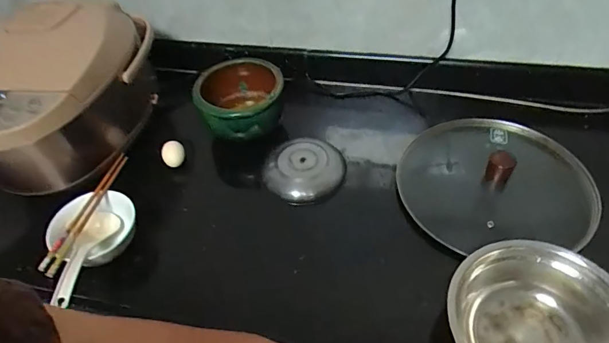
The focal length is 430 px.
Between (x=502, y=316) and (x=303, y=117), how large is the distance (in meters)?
0.589

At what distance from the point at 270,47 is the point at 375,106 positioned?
256 mm

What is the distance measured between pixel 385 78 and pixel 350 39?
10.7 centimetres

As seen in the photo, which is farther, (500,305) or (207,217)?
(207,217)

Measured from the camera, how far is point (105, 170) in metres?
0.716

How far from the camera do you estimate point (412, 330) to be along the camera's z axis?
609 millimetres

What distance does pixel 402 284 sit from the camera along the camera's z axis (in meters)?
0.629

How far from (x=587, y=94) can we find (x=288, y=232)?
24.81 inches

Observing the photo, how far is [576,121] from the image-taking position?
843 millimetres

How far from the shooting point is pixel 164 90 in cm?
94.2

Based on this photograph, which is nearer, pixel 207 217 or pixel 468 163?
pixel 207 217

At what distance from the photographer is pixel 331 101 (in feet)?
3.022

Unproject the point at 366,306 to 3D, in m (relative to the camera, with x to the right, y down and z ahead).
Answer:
(0.092, 0.201, 0.633)

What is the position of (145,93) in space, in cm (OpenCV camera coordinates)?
(-30.2, -14.8, 81.3)

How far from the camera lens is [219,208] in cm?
72.3

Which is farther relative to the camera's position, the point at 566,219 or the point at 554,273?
the point at 566,219

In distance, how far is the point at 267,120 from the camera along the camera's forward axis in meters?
0.773

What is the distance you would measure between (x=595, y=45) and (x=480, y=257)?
19.50 inches

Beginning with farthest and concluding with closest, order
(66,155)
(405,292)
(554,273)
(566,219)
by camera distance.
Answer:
(566,219) → (66,155) → (405,292) → (554,273)

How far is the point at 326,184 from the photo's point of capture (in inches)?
28.75

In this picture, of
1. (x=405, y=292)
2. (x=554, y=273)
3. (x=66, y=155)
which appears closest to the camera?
(x=554, y=273)

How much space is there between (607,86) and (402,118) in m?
0.382

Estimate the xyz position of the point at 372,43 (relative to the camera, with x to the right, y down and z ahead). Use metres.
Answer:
(0.135, -0.255, 0.850)
